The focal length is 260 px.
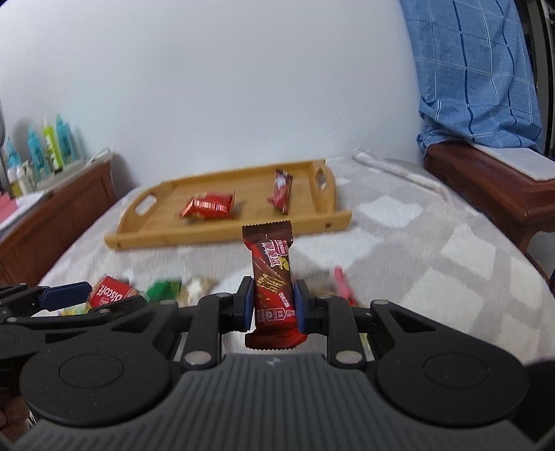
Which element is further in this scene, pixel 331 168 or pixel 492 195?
pixel 331 168

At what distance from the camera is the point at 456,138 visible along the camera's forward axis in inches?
22.09

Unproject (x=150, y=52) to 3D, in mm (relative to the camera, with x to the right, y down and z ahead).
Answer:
(-366, -494, 575)

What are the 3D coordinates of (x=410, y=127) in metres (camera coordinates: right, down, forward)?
(0.403, -0.277, 0.660)

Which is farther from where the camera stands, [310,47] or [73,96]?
[73,96]

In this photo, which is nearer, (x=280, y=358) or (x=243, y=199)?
(x=280, y=358)

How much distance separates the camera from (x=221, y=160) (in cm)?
74.7

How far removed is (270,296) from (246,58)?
66.8 cm

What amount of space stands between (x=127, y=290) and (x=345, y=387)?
197 mm

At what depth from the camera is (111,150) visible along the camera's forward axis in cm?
73.3

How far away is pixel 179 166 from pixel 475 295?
0.796 meters

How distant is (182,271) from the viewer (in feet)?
1.031

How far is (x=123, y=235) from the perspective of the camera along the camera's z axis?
0.360 m

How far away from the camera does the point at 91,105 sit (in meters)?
0.650

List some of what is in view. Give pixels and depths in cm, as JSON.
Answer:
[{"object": "brown chocolate wafer bar", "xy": [272, 278], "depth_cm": 14.0}]

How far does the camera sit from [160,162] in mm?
755

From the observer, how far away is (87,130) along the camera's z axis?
0.695 meters

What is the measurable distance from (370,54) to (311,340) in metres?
0.703
